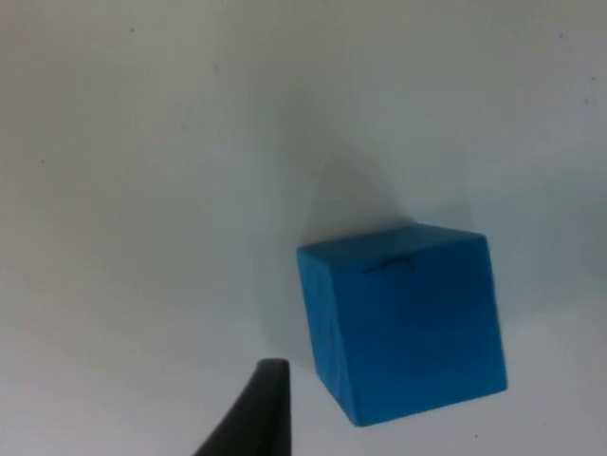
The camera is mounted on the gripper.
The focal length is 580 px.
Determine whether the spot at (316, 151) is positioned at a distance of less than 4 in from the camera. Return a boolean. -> False
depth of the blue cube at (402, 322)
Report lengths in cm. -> The blue cube at (402, 322) sits about 16.9 cm away.
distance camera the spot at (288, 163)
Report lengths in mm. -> Maybe 208 mm.
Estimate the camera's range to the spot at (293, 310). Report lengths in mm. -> Roughly 211 mm from the viewpoint.
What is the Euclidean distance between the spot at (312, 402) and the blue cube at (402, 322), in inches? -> Roughly 2.5 in.
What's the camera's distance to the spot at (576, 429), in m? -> Looks like 0.238 m.
